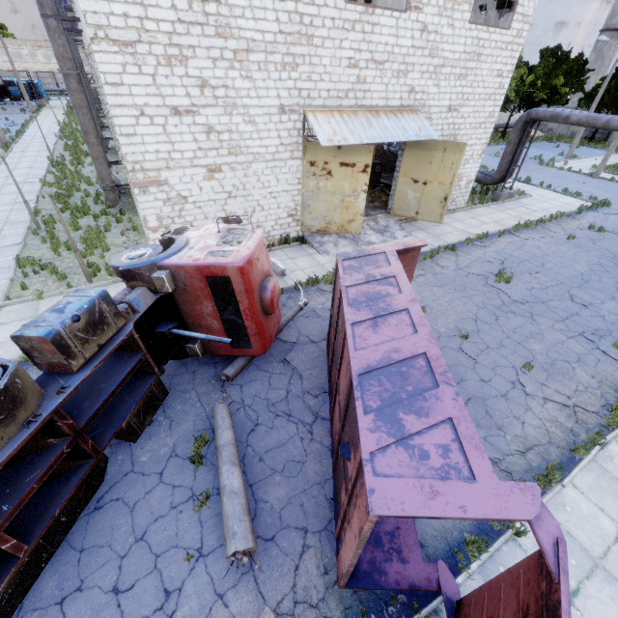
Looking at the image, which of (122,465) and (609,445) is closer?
(122,465)

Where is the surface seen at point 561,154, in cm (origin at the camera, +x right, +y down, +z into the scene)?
(2886, -1760, 3531)

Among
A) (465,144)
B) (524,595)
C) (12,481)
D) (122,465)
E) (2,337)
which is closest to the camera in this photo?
(524,595)

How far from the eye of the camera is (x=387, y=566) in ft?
16.8

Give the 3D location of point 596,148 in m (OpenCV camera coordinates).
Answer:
(37.80, -21.15, 40.66)

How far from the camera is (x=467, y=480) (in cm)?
334

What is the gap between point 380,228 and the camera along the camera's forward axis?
16062 millimetres

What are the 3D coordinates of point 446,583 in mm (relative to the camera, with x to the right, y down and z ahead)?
(2206, 4404, 4953)

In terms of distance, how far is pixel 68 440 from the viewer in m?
5.06

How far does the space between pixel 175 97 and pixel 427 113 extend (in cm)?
1128

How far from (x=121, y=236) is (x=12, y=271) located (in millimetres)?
4269

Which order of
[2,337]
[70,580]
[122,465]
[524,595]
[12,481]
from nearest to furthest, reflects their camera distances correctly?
[524,595] → [12,481] → [70,580] → [122,465] → [2,337]

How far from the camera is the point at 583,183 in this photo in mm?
25953

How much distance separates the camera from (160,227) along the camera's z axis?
11.6 m

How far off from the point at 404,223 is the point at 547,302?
319 inches

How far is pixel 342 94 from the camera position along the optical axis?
12164mm

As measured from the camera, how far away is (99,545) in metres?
5.29

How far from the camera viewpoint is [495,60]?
14867mm

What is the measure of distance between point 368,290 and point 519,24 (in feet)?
57.4

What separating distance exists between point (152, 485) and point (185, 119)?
1054 centimetres

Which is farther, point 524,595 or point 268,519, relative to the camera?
point 268,519

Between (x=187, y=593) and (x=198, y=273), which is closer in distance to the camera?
(x=187, y=593)

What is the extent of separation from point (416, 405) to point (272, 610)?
12.9 ft
